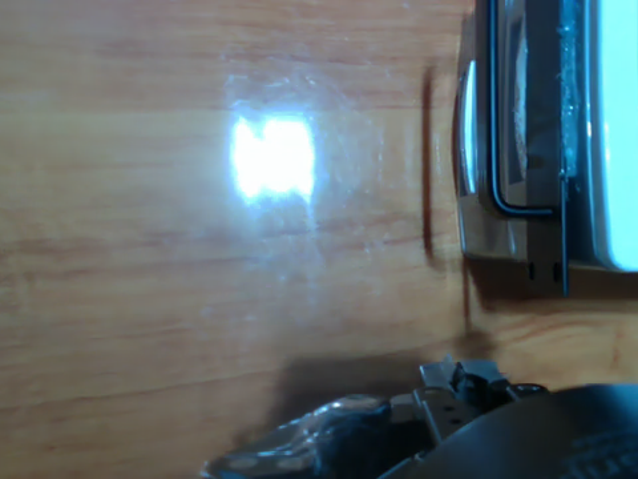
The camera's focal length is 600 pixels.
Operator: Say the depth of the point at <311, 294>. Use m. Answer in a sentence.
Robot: From the viewpoint of this photo, the point at <311, 294> is 0.417 m away.
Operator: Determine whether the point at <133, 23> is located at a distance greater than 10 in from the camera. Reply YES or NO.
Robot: YES.
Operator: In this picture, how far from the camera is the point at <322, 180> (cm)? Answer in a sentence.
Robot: Looking through the camera, the point at <322, 180> is about 41.8 cm away.
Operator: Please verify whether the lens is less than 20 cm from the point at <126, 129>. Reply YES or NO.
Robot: NO.
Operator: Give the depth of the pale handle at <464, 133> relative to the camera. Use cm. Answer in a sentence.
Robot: The pale handle at <464, 133> appears at a camera distance of 38.7 cm.
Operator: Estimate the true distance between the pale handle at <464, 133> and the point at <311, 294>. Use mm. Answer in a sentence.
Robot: From the pale handle at <464, 133> to the point at <311, 294> it is 149 mm.
